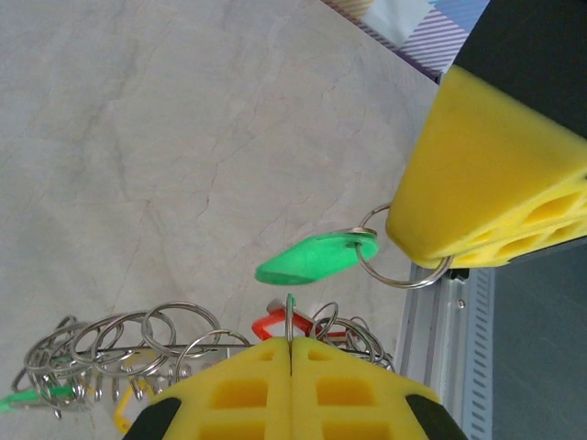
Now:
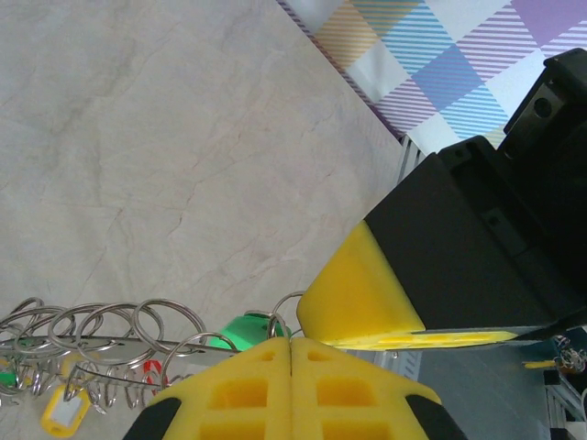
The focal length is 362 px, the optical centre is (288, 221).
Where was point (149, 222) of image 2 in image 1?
[178, 208]
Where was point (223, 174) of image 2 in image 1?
[244, 150]
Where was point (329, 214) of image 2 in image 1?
[364, 170]
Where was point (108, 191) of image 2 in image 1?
[134, 185]
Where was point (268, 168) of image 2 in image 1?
[290, 135]
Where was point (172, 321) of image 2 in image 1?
[214, 298]
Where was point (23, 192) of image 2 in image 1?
[58, 200]
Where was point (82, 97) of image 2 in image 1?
[96, 104]
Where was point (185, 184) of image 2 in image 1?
[207, 167]
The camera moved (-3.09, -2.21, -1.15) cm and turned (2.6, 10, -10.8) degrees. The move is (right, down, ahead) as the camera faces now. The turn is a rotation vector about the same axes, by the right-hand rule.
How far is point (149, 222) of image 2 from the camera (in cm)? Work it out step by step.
Match in image 1: (178, 208)
Lens distortion: small
With the camera's turn undone = (178, 208) rotated by (-2.6, -10, 10.8) degrees = (108, 196)
Shift in x = 108 - 149 = -41 px
Pixels from centre = 108 - 288 = -180 px
Depth = (focal length · move right - pixels from centre · move ahead) / shift = (362 · (-3.09) - (-180) · (-1.15)) / (-41) = (-1118.58 - 207) / (-41) = -1325.58 / (-41) = 32.3 cm
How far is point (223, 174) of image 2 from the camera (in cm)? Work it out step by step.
Match in image 1: (244, 150)
Lens distortion: small
With the camera's turn undone = (244, 150) rotated by (-2.6, -10, 10.8) degrees = (192, 152)
Shift in x = 192 - 223 = -31 px
Pixels from centre = 192 - 288 = -96 px
Depth = (focal length · move right - pixels from centre · move ahead) / shift = (362 · (-3.09) - (-96) · (-1.15)) / (-31) = (-1118.58 - 110.4) / (-31) = -1228.98 / (-31) = 39.6 cm
